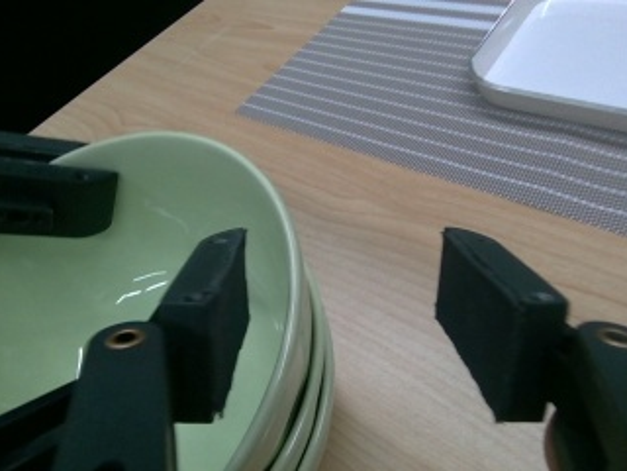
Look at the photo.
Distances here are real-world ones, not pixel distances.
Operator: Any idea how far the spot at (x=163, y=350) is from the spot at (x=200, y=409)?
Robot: Estimated: 1.5 cm.
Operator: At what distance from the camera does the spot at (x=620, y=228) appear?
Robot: Close to 20.2 cm.
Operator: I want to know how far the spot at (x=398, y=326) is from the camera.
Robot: Approximately 19.7 cm.
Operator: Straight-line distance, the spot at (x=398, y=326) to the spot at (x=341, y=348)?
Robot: About 2.8 cm.
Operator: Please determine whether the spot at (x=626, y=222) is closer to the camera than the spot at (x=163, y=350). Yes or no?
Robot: no
